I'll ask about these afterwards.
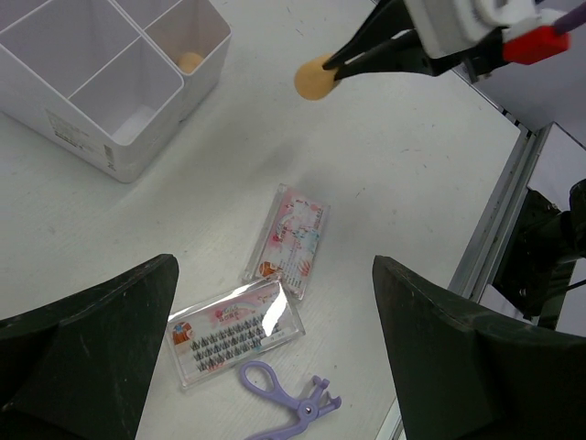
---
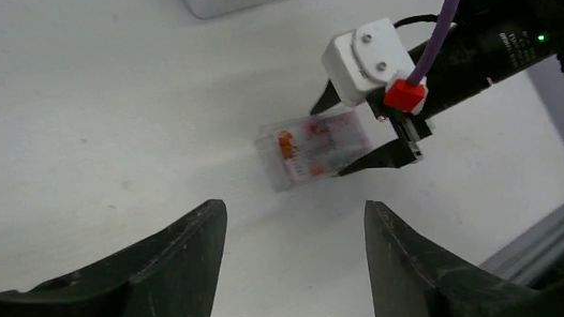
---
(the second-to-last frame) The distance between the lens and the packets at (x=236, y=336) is 325 mm.
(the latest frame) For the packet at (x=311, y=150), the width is 64 mm.
